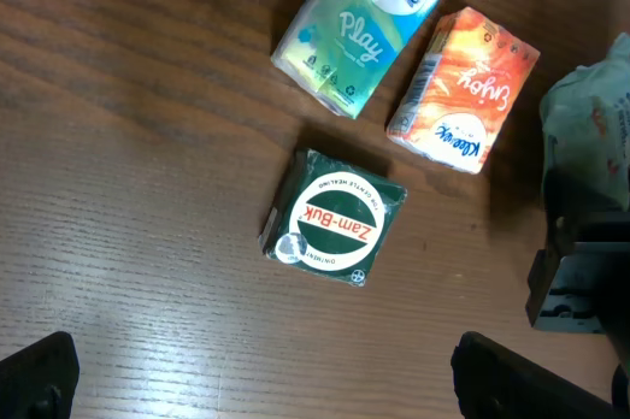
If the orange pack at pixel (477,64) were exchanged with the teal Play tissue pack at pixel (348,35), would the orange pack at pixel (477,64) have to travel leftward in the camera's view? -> yes
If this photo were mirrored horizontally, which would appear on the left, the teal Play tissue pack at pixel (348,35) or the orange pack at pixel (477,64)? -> the orange pack
